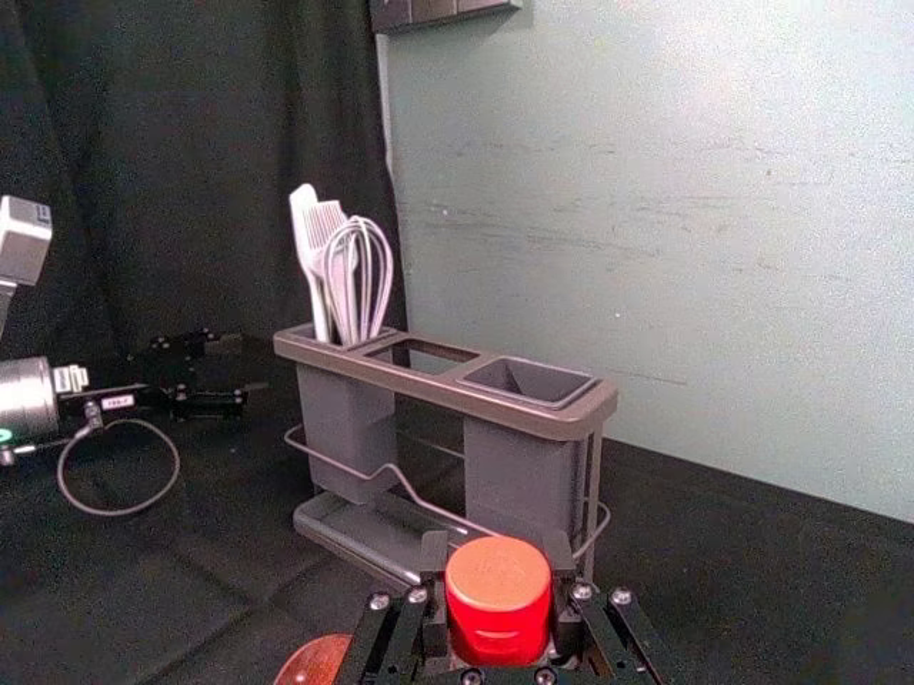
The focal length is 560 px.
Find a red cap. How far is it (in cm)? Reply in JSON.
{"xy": [496, 577], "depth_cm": 13.8}
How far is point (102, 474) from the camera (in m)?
0.526
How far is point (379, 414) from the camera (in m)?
0.398
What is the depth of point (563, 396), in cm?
31.8
